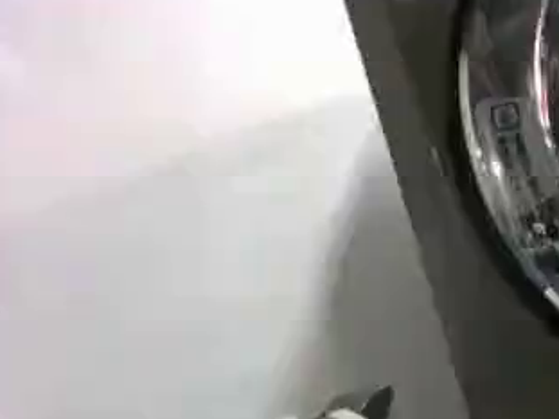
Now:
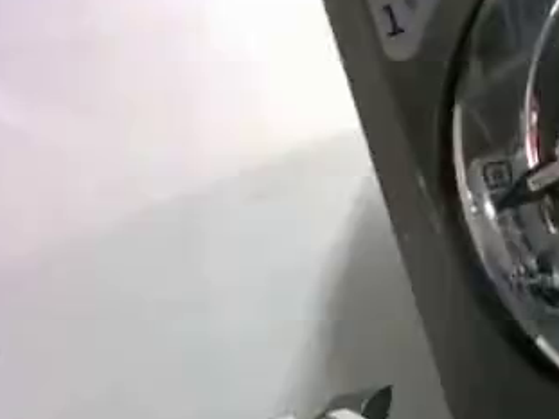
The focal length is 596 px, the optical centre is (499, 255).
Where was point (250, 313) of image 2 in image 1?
[251, 277]
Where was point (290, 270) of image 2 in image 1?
[291, 235]
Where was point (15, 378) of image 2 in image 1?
[15, 338]
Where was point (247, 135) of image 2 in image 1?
[248, 98]
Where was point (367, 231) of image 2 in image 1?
[369, 201]
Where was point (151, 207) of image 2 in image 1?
[151, 169]
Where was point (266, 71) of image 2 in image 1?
[268, 32]
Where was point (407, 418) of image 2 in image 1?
[406, 384]
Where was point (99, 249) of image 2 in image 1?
[99, 210]
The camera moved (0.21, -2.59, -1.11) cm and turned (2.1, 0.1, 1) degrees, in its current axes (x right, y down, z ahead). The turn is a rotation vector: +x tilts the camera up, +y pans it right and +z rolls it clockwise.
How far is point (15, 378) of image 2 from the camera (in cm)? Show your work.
In image 1: (15, 338)
Lens distortion: too large to triangulate
Estimated depth ≈ 136.6 cm
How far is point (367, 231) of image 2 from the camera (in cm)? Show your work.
In image 1: (369, 201)
Lens distortion: small
With the camera's turn undone = (369, 201) rotated by (-2.1, -0.1, -1) degrees = (368, 225)
Parallax in y = 225 − 231 = -6 px, too small to triangulate
Estimated depth ≈ 148.4 cm
